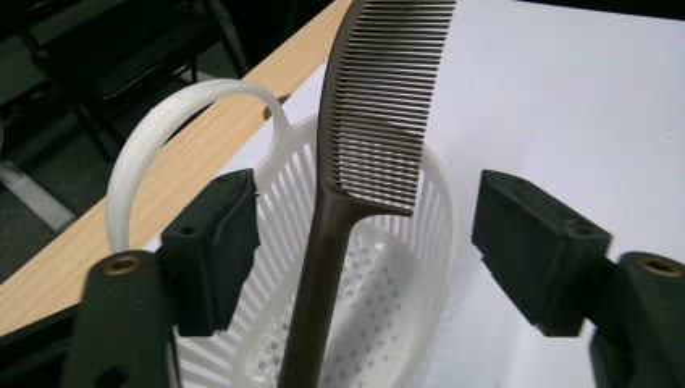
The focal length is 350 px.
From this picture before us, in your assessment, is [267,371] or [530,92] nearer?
[267,371]

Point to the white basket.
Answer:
(437, 201)

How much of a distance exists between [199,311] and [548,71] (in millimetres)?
361

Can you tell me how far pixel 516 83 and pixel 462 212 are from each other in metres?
0.157

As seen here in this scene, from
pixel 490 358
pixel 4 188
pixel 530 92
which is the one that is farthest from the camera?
pixel 4 188

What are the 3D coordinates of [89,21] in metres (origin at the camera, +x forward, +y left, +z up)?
(1.028, 0.748, 0.510)

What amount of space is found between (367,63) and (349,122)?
0.66 inches

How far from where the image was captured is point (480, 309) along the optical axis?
0.198 metres

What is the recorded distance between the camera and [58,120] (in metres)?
1.479

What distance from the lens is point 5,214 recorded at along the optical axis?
3.865ft

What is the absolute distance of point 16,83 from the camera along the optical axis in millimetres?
1168

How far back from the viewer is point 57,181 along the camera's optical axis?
125.2 cm

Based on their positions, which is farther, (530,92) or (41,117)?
(41,117)

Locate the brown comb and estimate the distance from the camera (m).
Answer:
[380, 113], 0.099 m

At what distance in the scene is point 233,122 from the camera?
349 mm

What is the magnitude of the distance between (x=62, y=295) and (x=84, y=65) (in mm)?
862

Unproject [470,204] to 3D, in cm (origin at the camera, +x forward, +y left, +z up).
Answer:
(24.2, -8.9, -0.7)

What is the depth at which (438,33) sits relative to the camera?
0.095 m

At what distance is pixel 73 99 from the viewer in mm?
932
